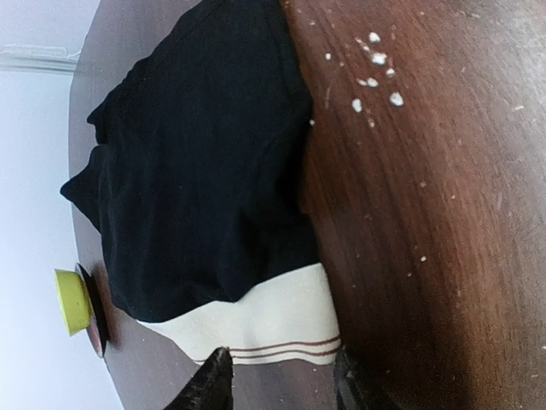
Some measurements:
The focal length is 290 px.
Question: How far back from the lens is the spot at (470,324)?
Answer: 6.5 cm

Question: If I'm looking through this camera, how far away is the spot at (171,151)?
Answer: 14.3 cm

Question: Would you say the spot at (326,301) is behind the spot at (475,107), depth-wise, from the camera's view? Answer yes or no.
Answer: yes

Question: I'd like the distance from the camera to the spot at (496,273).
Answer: 6.0 cm

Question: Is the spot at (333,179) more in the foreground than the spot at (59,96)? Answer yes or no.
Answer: yes

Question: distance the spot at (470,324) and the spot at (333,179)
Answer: 6.2 cm

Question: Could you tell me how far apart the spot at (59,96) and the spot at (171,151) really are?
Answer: 66.2 cm

